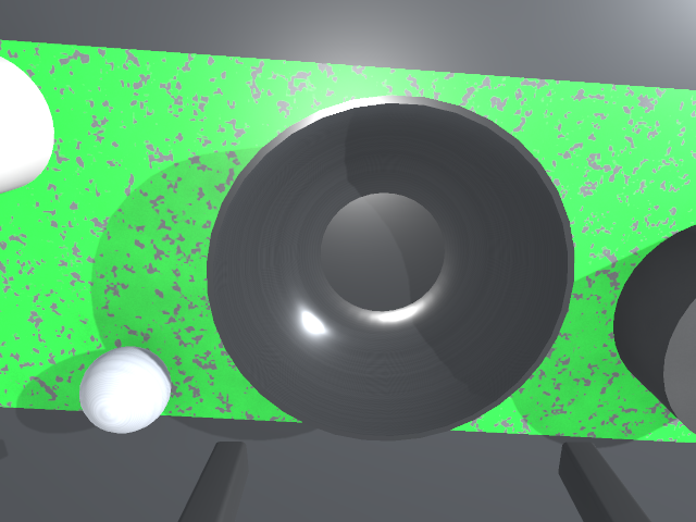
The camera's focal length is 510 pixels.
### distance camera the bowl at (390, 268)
about 27.3 cm

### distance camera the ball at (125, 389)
about 25.3 cm

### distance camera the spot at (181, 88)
about 24.7 cm

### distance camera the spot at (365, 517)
about 33.2 cm

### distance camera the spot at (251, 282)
about 25.0 cm

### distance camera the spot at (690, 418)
about 25.3 cm

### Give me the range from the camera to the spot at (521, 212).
about 23.7 cm

